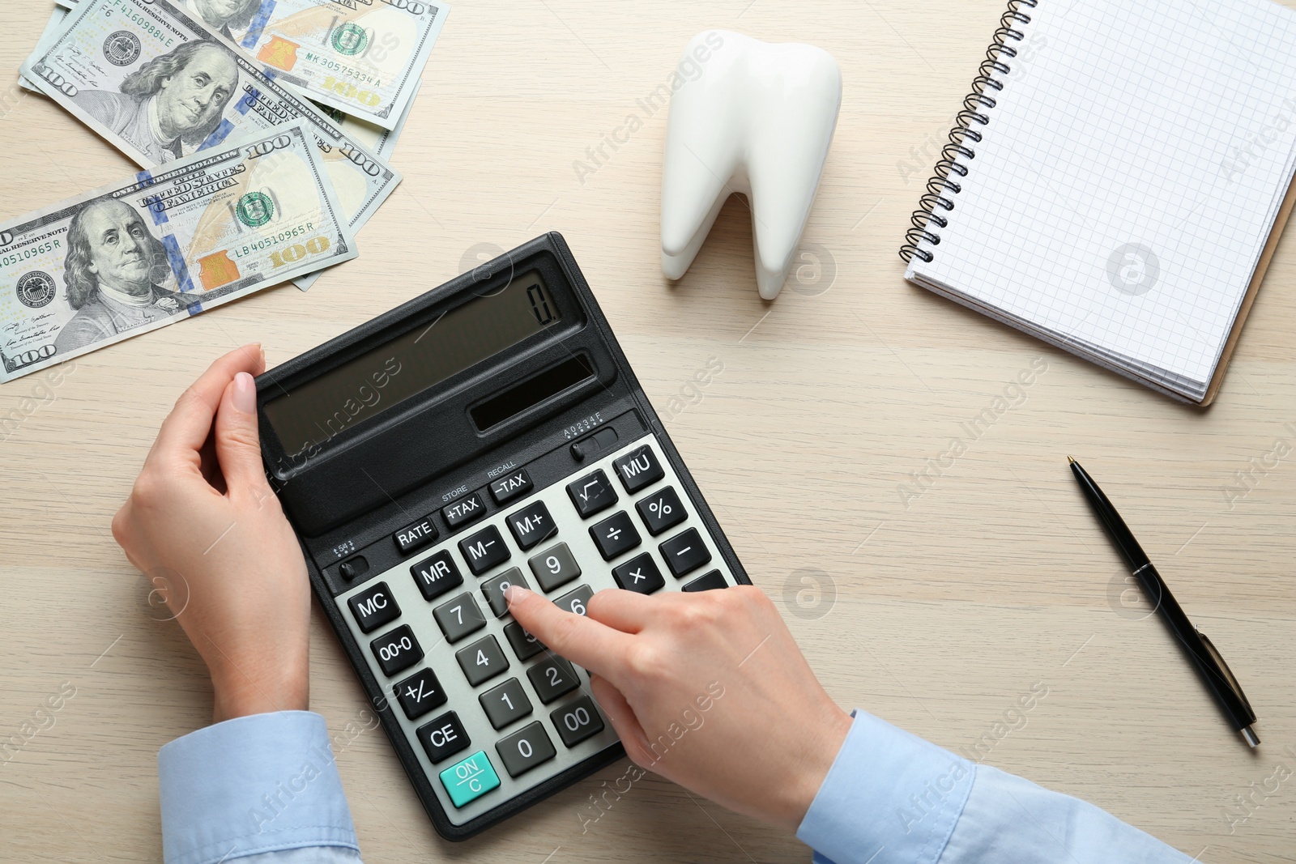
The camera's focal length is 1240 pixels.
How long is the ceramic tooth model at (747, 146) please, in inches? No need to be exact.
Physically, the ceramic tooth model at (747, 146) is about 4in in length.
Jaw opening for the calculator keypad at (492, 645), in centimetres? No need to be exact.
A grasp on the calculator keypad at (492, 645) requires a jaw opening of about 12cm.
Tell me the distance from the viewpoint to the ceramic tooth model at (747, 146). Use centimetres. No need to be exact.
In this image, the depth of the ceramic tooth model at (747, 146) is roughly 51cm.
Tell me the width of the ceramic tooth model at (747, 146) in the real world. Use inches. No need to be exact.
The ceramic tooth model at (747, 146) has a width of 3in.
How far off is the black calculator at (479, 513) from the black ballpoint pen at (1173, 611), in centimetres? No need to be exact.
The distance separating the black ballpoint pen at (1173, 611) and the black calculator at (479, 513) is roughly 30cm.
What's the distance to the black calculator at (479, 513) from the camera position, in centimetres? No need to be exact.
From the viewpoint of this photo, the black calculator at (479, 513) is 51cm away.
